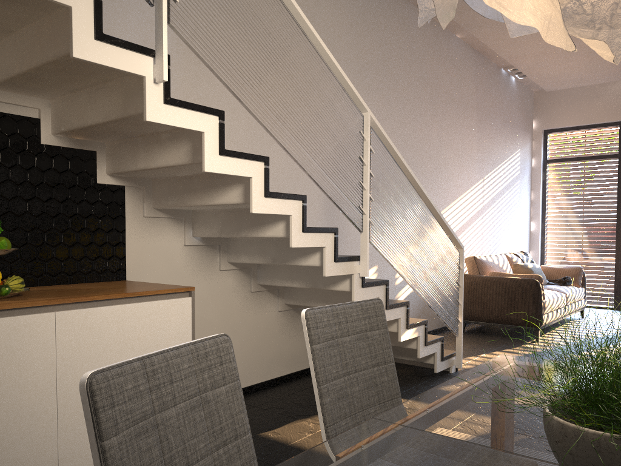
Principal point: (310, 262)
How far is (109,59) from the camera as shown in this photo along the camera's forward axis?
197cm

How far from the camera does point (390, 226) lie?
350 cm

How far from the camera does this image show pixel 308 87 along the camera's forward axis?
2797 mm

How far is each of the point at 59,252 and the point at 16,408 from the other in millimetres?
948

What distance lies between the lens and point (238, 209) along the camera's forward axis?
123 inches

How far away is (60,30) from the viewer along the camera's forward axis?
2.01 metres

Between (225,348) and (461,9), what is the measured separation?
529 centimetres

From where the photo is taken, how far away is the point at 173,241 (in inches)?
130

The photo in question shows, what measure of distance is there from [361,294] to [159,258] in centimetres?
125

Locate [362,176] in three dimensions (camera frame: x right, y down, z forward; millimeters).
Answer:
(315, -518, 3225)

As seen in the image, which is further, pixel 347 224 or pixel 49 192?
pixel 347 224

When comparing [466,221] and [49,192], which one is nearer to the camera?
[49,192]

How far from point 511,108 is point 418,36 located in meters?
3.03

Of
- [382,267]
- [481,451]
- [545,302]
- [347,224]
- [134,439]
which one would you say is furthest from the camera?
[545,302]

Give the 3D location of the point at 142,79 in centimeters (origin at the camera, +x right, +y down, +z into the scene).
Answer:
(-69, -75, 219)

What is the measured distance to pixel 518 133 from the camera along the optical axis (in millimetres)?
8356

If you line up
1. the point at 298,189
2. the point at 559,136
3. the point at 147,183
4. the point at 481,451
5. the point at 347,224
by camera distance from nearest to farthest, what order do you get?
1. the point at 481,451
2. the point at 147,183
3. the point at 298,189
4. the point at 347,224
5. the point at 559,136

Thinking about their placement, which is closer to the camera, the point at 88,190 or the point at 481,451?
the point at 481,451

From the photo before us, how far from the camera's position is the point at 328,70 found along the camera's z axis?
2.92 metres

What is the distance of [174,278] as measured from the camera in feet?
10.9

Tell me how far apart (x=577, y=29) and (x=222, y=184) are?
6.47 ft

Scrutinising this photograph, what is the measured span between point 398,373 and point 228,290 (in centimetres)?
168

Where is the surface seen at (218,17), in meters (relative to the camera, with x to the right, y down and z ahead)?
(-0.39, -1.05, 2.30)
